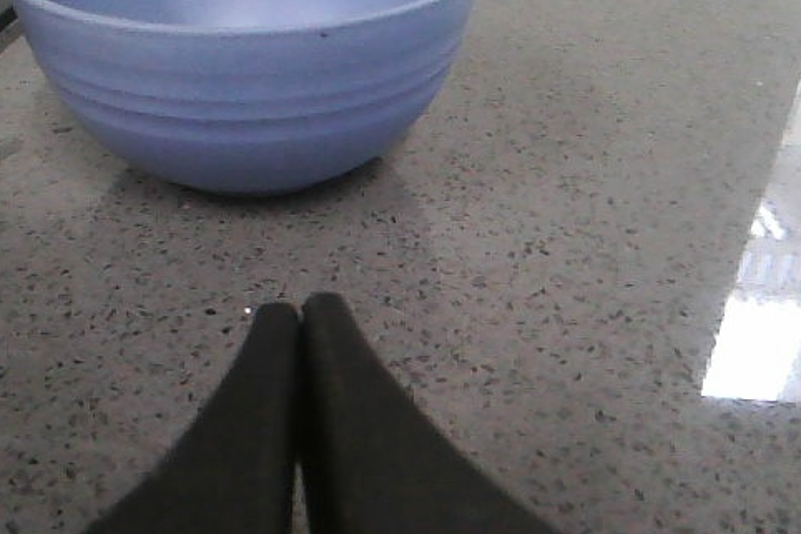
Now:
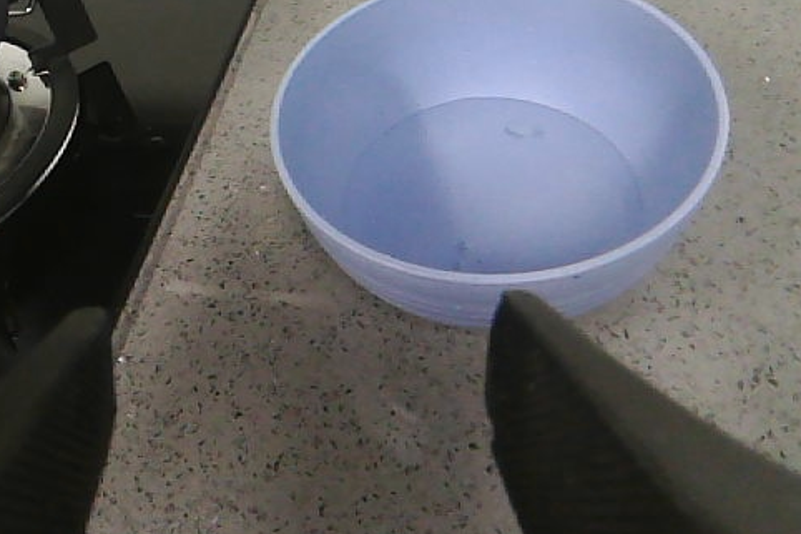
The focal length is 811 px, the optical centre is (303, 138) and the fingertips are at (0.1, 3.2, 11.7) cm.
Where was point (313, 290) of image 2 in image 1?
[44, 192]
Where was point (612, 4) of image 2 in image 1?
out of view
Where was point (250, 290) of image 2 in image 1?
out of view
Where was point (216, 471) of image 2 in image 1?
out of view
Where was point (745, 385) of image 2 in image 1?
[516, 254]
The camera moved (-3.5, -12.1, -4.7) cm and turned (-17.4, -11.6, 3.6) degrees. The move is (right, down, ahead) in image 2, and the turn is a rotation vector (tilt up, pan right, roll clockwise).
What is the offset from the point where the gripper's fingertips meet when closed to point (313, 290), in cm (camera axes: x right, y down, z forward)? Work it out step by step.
Match in image 1: (44, 192)
Lens distortion: small
Corrected for the turn = (44, 192) rotated by (17.4, 11.6, -3.6) degrees = (209, -45)
Disparity in y = -45 − 290 = -335 px
Pixels from centre = -45 − 138 = -183 px
Depth = (focal length × move down − pixels from centre × move ahead) / disparity = (811 × (-12.1) − (-183) × (-4.7)) / (-335) = (-9813.1 − 860.1) / (-335) = -10673.2 / (-335) = 31.9 cm
Right of the camera = (x − centre x) × depth / focal length = (313 − 303) × 31.9 / 811 = 0.4 cm
Down from the camera = (y − centre y) × depth / focal length = (290 − 138) × 31.9 / 811 = 6.0 cm
From the fingertips = (right, down, depth) − fingertips = (0.4, 6.0, 31.9) − (0.1, 3.2, 11.7) = (0.3, 2.8, 20.2) cm
Would closing now pinch that exact spot? no
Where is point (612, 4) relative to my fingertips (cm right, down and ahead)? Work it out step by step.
Match in image 1: out of view, so can't triangulate
Depth by eye ≈ 30.0 cm
Right of the camera = (x − centre x) × depth / focal length = (612 − 303) × 30.0 / 811 = 11.4 cm
Down from the camera = (y − centre y) × depth / focal length = (4 − 138) × 30.0 / 811 = -5.0 cm
From the fingertips = (right, down, depth) − fingertips = (11.4, -5.0, 30.0) − (0.1, 3.2, 11.7) = (11.3, -8.2, 18.3) cm
Would closing now pinch that exact spot? no
